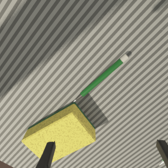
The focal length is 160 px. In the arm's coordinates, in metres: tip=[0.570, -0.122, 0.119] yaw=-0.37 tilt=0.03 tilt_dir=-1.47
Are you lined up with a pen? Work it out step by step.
Pen: at (103, 76)
Where the gripper would land: (97, 75)
Gap right in the image: about 0.010 m
Gap up in the image: about 0.001 m
Image right, in the arm's axes = (cos(yaw), sin(yaw)) = (cos(-0.37), sin(-0.37)) = (0.932, -0.362)
Image up, in the arm's axes = (-sin(yaw), cos(yaw)) = (0.362, 0.932)
Move = gap right * image right + gap up * image up = 0.010 * (0.932, -0.362) + 0.001 * (0.362, 0.932) = (0.010, -0.003) m
Goal = tip + move = (0.570, -0.122) + (0.010, -0.003) = (0.580, -0.125) m
Length of the move = sqrt(0.010^2 + (-0.003)^2) = 0.010 m
Lined up (within 0.02 m)? 0.010 < 0.02, so yes
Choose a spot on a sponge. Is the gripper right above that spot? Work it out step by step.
Sponge: at (61, 131)
Where the gripper would land: (97, 75)
Gap right in the image: about -0.063 m
Gap up in the image: about -0.088 m
Image right, in the arm's axes = (cos(yaw), sin(yaw)) = (cos(-0.37), sin(-0.37)) = (0.932, -0.362)
Image up, in the arm's axes = (-sin(yaw), cos(yaw)) = (0.362, 0.932)
Move = gap right * image right + gap up * image up = -0.063 * (0.932, -0.362) + (-0.088) * (0.362, 0.932) = (-0.091, -0.059) m
Goal = tip + move = (0.570, -0.122) + (-0.091, -0.059) = (0.479, -0.181) m
Length of the move = sqrt((-0.091)^2 + (-0.059)^2) = 0.108 m
Lined up (within 0.02 m)? 0.108 >= 0.02, so no
